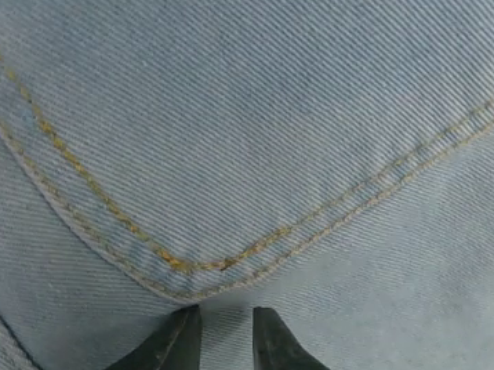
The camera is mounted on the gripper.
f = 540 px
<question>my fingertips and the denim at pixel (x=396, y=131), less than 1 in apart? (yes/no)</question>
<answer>No.</answer>
